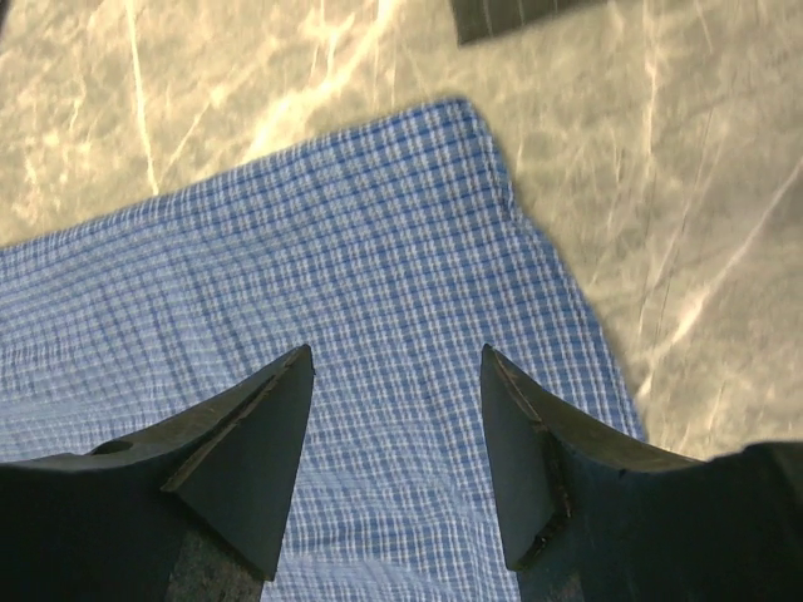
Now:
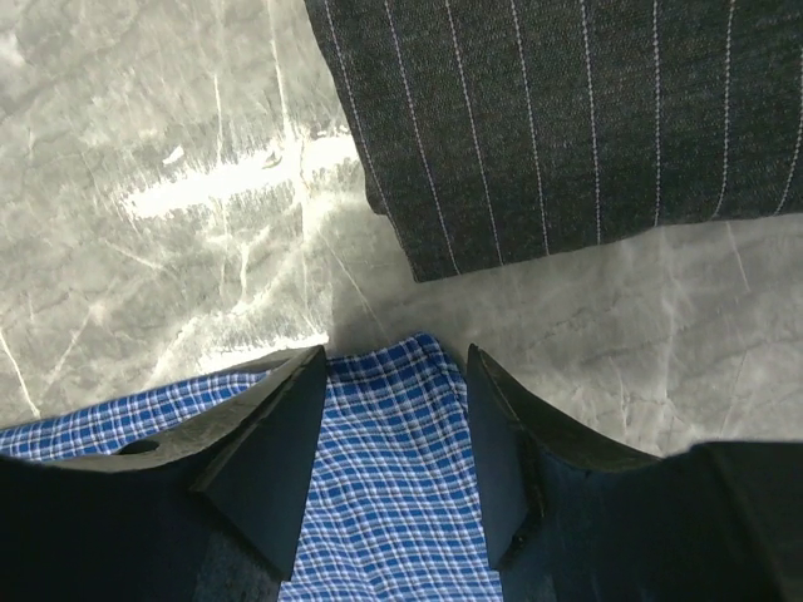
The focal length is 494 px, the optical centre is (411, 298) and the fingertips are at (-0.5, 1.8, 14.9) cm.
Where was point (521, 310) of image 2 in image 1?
[537, 76]
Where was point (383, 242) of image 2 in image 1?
[436, 24]
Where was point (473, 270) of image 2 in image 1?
[501, 30]
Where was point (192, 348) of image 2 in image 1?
[284, 124]
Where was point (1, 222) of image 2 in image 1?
[159, 23]
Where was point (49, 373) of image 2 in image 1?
[172, 153]
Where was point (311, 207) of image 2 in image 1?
out of view
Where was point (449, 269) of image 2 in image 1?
[484, 25]
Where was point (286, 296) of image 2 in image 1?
[360, 74]
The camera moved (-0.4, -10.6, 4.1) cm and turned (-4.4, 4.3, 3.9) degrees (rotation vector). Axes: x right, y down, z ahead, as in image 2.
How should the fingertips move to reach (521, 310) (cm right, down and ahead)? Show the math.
In image 1: (537, 76)
Lens distortion: small
With the camera's turn undone = (537, 76) rotated by (4.4, -4.3, -3.9) degrees = (485, 25)
Parallax in y = 25 - 310 = -285 px
Pixels from centre = 25 - 298 = -273 px
Depth = (focal length * move down - pixels from centre * move ahead) / parallax = (494 * (-10.6) - (-273) * 4.1) / (-285) = (-5236.4 - (-1119.3)) / (-285) = -4117.1 / (-285) = 14.4 cm
Right of the camera = (x - centre x) * depth / focal length = (521 - 411) * 14.4 / 494 = 3.2 cm
Down from the camera = (y - centre y) * depth / focal length = (310 - 298) * 14.4 / 494 = 0.3 cm
Offset = (right, down, depth) - fingertips = (3.2, 0.3, 14.4) - (-0.5, 1.8, 14.9) = (3.7, -1.5, -0.5) cm
Is that point where the fingertips would close? maybe
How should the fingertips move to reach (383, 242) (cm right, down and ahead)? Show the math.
In image 1: (436, 24)
Lens distortion: small
With the camera's turn undone = (436, 24) rotated by (4.4, -4.3, -3.9) degrees = (378, -28)
Parallax in y = -28 - 242 = -270 px
Pixels from centre = -28 - 298 = -326 px
Depth = (focal length * move down - pixels from centre * move ahead) / parallax = (494 * (-10.6) - (-326) * 4.1) / (-270) = (-5236.4 - (-1336.6)) / (-270) = -3899.8 / (-270) = 14.4 cm
Right of the camera = (x - centre x) * depth / focal length = (383 - 411) * 14.4 / 494 = -0.8 cm
Down from the camera = (y - centre y) * depth / focal length = (242 - 298) * 14.4 / 494 = -1.6 cm
Offset = (right, down, depth) - fingertips = (-0.8, -1.6, 14.4) - (-0.5, 1.8, 14.9) = (-0.3, -3.4, -0.5) cm
Is that point where the fingertips would close? no
